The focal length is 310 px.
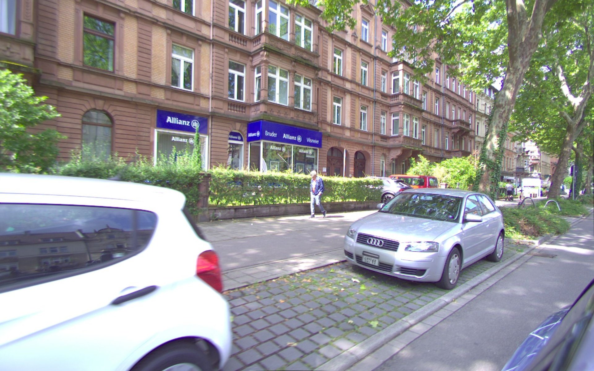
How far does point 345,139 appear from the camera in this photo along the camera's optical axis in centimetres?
2428

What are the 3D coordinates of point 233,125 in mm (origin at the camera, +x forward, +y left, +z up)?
(17065, 3298, 3027)

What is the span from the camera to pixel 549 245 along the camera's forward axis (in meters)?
8.18

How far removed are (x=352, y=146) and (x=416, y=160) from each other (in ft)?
35.8

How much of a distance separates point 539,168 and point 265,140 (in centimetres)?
8916

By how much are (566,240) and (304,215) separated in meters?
8.12

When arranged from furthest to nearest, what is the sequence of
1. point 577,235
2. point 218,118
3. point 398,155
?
point 398,155 > point 218,118 > point 577,235

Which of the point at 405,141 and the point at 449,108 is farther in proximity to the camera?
the point at 449,108

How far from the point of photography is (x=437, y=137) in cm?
3664

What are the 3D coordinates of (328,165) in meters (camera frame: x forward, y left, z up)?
(23.98, -2.77, 1.25)

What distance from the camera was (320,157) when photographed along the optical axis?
2206 cm

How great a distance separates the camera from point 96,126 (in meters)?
13.6

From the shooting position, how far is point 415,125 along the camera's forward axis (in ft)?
97.5

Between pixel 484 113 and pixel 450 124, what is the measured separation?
14.3 m

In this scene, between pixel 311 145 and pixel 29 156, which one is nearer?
pixel 29 156

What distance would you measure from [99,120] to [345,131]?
16.7 m

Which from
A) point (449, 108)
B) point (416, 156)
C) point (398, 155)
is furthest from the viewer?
point (449, 108)

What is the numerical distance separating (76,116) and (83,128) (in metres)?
0.96

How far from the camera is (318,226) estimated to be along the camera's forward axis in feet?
31.3

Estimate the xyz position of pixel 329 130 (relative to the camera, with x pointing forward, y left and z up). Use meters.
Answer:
(23.06, -2.73, 3.69)

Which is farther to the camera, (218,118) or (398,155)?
(398,155)

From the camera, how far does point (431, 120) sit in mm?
34894

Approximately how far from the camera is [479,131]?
46.8 meters
